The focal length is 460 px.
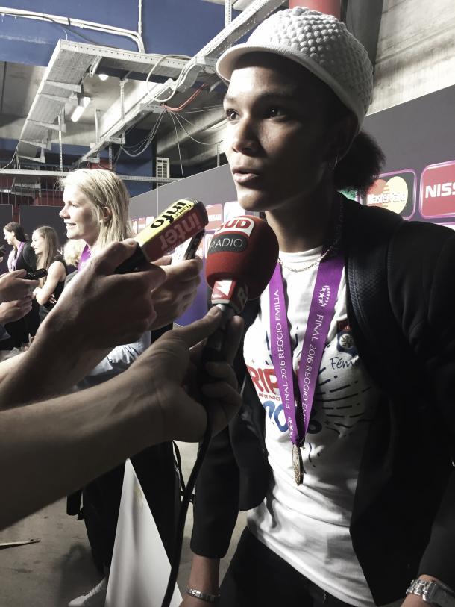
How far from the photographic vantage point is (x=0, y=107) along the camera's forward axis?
9055 millimetres

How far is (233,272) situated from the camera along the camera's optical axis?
615 mm

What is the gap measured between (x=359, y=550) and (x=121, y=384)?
22.3 inches

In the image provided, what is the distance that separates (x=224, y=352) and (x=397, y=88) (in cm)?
372

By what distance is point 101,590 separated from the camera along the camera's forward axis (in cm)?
170

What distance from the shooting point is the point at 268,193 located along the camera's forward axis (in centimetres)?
79

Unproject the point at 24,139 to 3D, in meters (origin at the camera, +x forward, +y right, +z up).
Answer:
(8.47, -3.76, 3.04)

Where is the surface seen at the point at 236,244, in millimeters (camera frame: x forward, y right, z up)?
(650, 13, 84)

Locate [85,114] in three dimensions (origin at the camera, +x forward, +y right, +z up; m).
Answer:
(9.06, -2.83, 3.75)

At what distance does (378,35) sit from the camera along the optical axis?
3.60 meters

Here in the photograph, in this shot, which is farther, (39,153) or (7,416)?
(39,153)

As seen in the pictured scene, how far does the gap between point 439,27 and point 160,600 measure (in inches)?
147

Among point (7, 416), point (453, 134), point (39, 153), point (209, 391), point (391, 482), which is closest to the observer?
point (7, 416)

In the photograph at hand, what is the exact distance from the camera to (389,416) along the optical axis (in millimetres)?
760

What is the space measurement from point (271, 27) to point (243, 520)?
84.3 inches

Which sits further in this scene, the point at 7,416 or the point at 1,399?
the point at 1,399

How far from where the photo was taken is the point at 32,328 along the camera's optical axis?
15.6 feet

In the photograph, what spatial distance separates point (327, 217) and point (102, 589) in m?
1.62

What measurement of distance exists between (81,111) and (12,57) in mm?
4344

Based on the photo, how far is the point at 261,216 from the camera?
1.02 metres

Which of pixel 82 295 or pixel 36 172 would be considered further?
pixel 36 172

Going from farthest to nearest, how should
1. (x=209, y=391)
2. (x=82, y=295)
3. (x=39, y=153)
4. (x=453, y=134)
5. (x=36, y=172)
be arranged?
(x=39, y=153)
(x=36, y=172)
(x=453, y=134)
(x=82, y=295)
(x=209, y=391)

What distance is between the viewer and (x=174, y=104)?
6.78m
